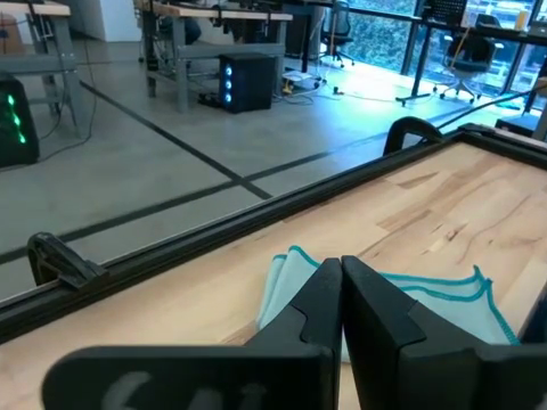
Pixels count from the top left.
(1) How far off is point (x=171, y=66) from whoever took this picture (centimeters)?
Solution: 348.2 centimeters
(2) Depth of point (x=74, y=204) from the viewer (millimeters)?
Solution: 1987 millimeters
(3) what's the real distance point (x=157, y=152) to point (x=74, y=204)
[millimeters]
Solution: 757 millimeters
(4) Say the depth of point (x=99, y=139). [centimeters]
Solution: 274.3 centimeters
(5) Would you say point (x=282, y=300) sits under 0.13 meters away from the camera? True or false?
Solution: false
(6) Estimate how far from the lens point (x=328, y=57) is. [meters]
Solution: 5.286 meters
